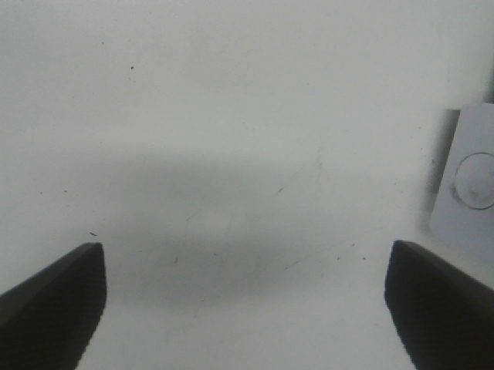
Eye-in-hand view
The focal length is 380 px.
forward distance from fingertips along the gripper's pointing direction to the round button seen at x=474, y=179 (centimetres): 12.7
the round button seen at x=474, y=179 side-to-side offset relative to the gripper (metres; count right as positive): 0.149
